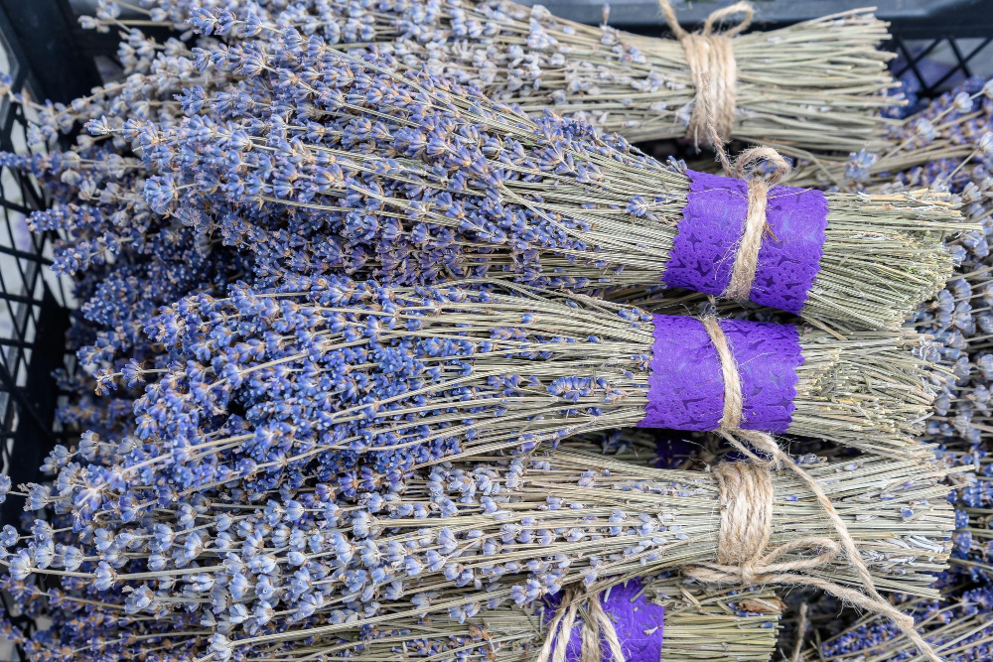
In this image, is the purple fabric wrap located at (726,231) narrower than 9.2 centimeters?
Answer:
Yep.
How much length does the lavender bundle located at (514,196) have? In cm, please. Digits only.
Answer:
30.3
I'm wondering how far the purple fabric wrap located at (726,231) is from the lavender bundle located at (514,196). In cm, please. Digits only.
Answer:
7.9
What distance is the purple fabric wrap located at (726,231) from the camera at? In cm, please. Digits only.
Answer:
37.0
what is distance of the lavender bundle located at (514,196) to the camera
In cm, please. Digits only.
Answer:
35.2
